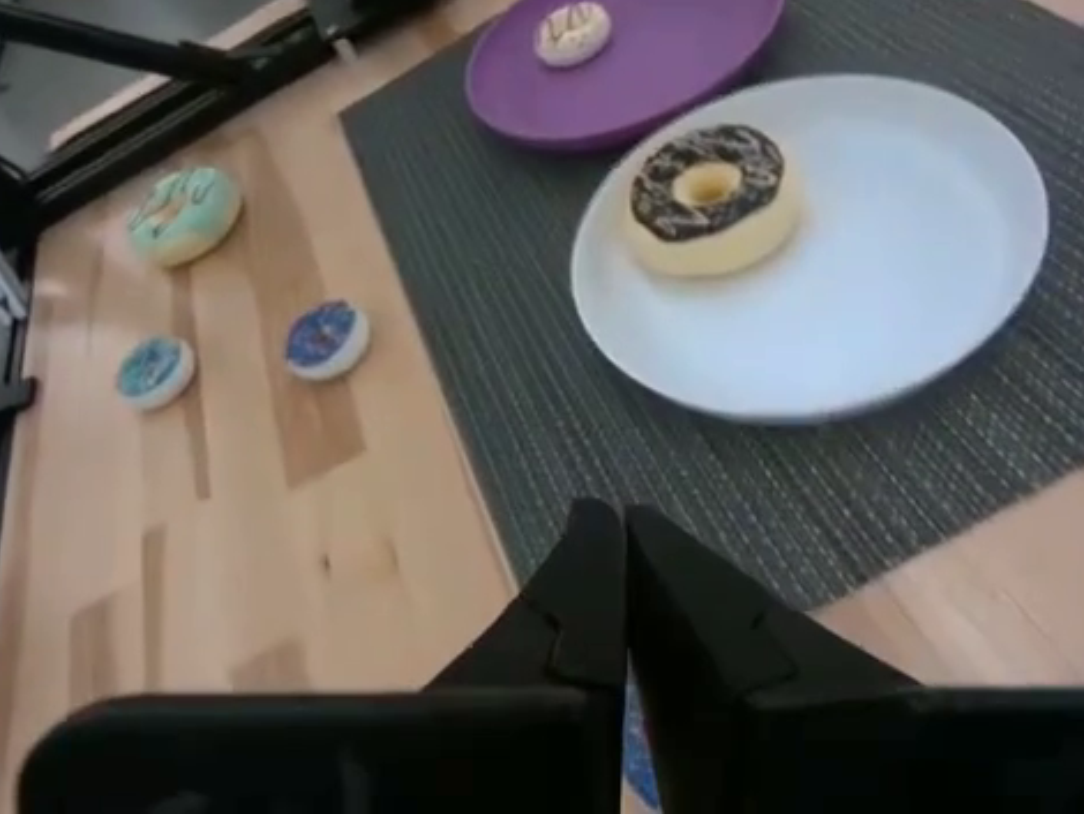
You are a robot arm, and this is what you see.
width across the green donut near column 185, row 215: 79 mm
